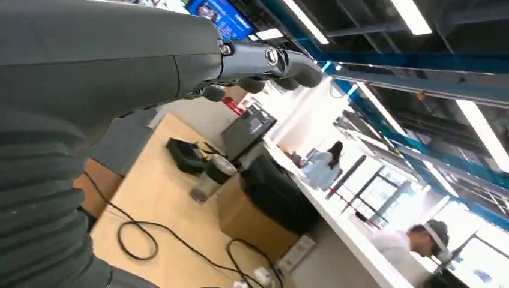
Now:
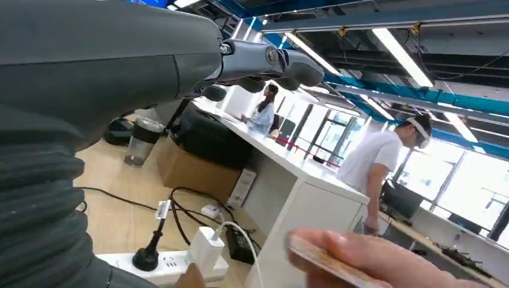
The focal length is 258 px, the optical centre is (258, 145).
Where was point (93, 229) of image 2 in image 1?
[157, 281]
